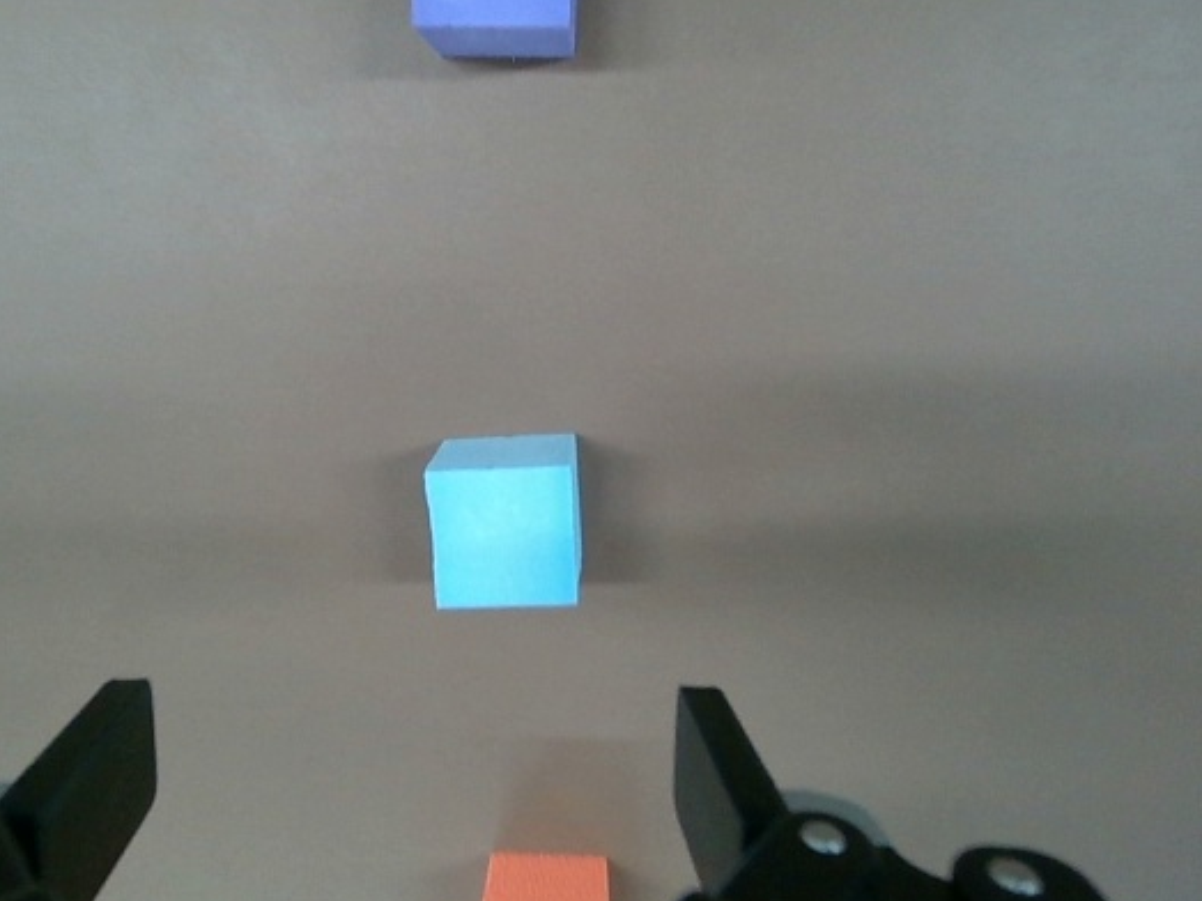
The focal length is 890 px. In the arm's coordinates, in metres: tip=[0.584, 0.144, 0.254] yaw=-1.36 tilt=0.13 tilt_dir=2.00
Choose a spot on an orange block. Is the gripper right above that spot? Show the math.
Orange block: pixel (534, 890)
Spot straight below the gripper: (517, 451)
Error right in the image ≈ 0.005 m
Error up in the image ≈ -0.226 m
Image right, in the arm's axes = (cos(yaw), sin(yaw)) = (cos(-1.36), sin(-1.36)) = (0.209, -0.978)
Image up, in the arm's axes = (-sin(yaw), cos(yaw)) = (0.978, 0.209)
Move = error right × image right + error up × image up = 0.005 × (0.209, -0.978) + (-0.226) × (0.978, 0.209) = (-0.220, -0.052) m
New position = tip + move = (0.584, 0.144) + (-0.220, -0.052) = (0.364, 0.092) m
Length of the move = √((-0.220)² + (-0.052)²) = 0.226 m
Lined up (within 0.02 m)? 0.226 ≥ 0.02, so no
